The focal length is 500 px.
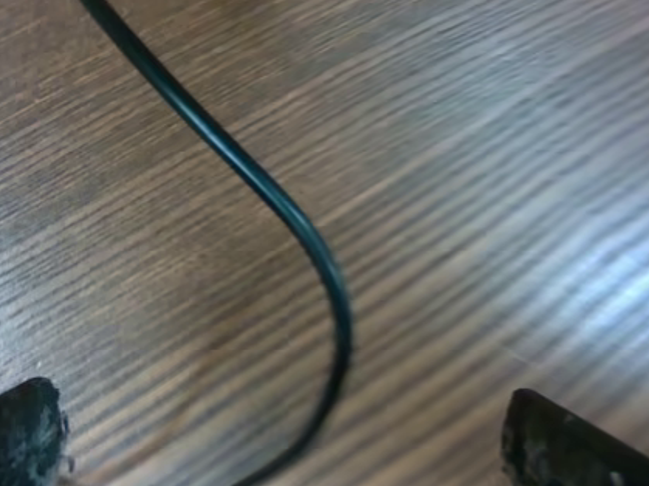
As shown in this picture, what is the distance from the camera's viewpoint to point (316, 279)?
0.481 ft

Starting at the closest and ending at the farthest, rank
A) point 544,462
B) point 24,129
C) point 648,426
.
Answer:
point 544,462 → point 24,129 → point 648,426

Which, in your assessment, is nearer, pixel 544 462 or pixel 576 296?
pixel 544 462

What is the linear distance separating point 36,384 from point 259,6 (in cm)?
11.1

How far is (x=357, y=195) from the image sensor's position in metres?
0.15

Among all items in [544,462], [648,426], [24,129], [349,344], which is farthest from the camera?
[648,426]

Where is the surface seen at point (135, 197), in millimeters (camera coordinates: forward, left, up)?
(134, 52, 13)

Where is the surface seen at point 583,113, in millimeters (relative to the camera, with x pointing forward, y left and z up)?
(163, -81, 41)

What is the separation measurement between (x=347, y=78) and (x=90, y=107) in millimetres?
72

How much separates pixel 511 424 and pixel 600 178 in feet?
0.34

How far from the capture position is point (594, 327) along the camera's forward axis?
6.63 inches

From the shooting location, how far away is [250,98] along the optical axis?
0.458 ft

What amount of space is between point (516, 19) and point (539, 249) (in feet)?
0.23

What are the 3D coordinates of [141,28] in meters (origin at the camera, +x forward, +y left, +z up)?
(0.132, 0.050, 0.058)

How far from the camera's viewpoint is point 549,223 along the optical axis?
6.40 inches

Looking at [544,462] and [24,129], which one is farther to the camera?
[24,129]

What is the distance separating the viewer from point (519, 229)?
0.527ft

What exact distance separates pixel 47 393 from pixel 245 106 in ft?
0.29

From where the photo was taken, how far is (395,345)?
0.504ft

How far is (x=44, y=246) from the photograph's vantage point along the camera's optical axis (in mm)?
129

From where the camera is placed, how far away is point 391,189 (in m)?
0.15

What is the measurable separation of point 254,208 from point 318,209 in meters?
0.02

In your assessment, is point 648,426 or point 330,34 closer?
point 330,34
